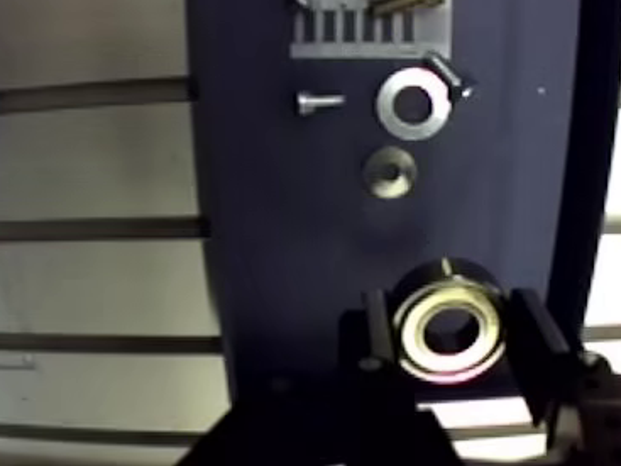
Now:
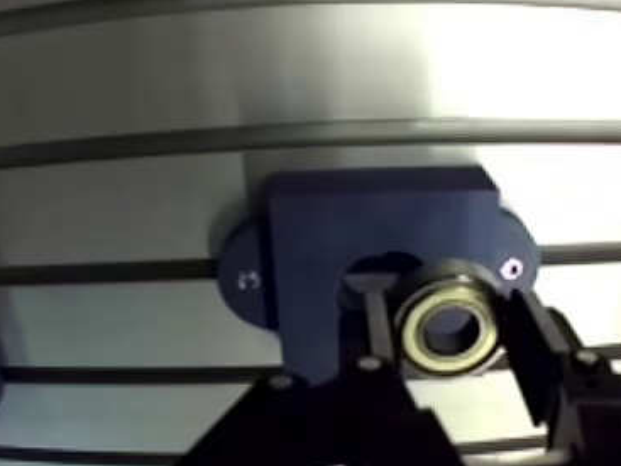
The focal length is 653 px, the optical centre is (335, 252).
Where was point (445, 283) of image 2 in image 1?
moved
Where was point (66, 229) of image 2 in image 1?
out of view
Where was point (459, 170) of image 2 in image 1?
out of view
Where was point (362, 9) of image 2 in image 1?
out of view
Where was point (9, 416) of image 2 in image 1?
out of view
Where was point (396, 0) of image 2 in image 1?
out of view
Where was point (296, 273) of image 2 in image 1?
out of view
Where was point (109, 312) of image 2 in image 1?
out of view
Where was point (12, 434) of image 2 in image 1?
out of view
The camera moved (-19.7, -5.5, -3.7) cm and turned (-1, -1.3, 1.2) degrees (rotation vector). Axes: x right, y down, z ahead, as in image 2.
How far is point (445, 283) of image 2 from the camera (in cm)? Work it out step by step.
In image 1: it moved, so can't triangulate
Depth by eye ≈ 17.3 cm
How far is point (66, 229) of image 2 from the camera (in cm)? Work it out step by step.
In image 1: out of view, so can't triangulate
Depth by eye ≈ 23.3 cm
